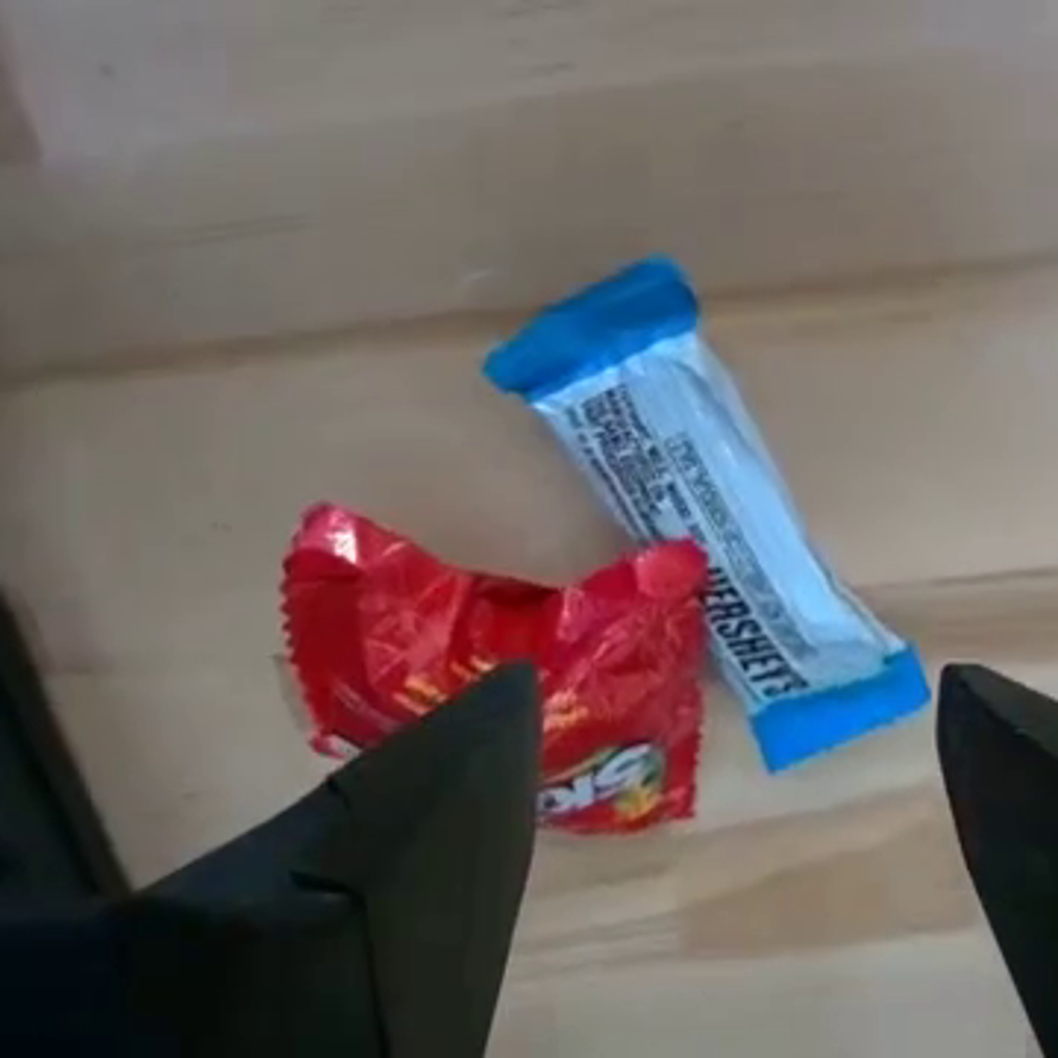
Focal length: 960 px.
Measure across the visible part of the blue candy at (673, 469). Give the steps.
Real size ≈ 9.0 cm
Opposite edges: (568, 296), (841, 745)
Apparent size = √((841 − 568)² + (745 − 296)²) = 525 px
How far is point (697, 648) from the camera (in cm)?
16.3
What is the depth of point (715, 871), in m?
0.199
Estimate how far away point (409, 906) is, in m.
0.065
